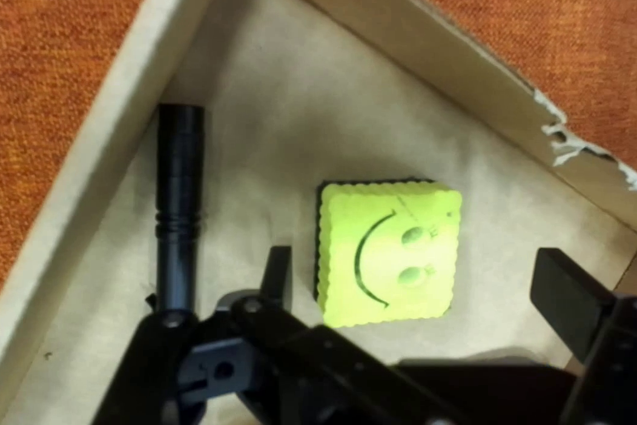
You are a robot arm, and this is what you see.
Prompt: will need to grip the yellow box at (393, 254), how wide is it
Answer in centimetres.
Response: 5.3

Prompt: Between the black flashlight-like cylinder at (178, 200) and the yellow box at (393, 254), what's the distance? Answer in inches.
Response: 3.1

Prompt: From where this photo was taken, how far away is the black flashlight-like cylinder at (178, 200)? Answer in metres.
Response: 0.154

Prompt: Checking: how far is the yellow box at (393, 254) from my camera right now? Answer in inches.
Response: 6.4

